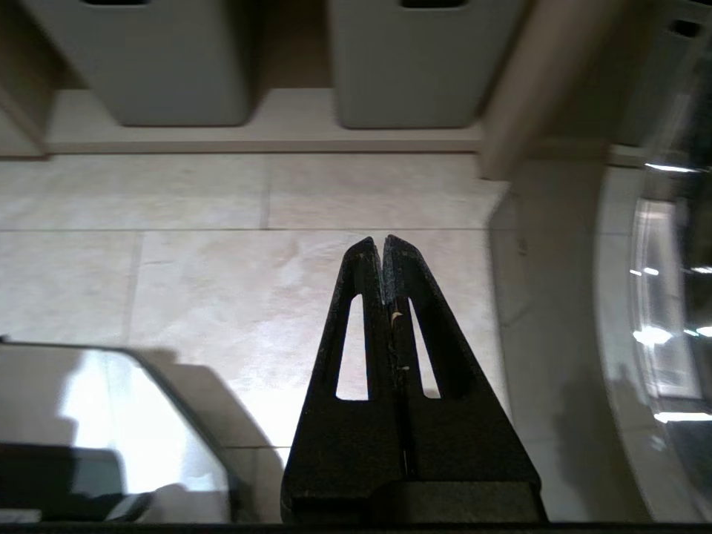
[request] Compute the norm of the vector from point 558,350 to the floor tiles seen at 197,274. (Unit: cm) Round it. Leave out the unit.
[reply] 52
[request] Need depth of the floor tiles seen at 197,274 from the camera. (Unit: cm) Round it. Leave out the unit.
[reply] 73
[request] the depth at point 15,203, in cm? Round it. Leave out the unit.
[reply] 76
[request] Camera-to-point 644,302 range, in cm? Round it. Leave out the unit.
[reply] 35
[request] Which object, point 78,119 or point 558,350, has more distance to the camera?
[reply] point 78,119
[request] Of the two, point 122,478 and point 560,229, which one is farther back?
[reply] point 560,229
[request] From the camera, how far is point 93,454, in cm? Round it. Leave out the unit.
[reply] 42
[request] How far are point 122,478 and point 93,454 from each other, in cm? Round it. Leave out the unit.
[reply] 4
